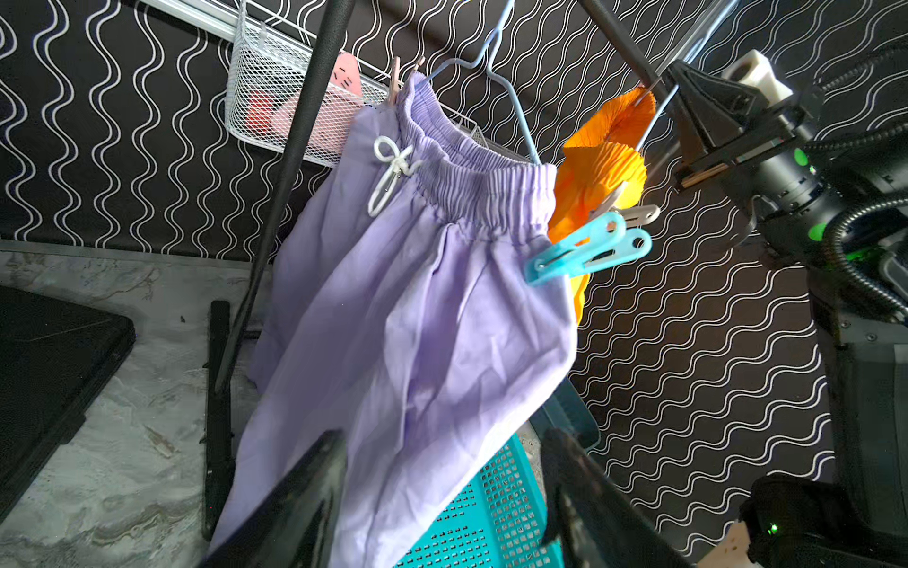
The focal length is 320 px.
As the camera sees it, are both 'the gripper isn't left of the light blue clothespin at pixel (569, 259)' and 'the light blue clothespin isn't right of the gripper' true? no
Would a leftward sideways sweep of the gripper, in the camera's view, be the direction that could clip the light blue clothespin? no
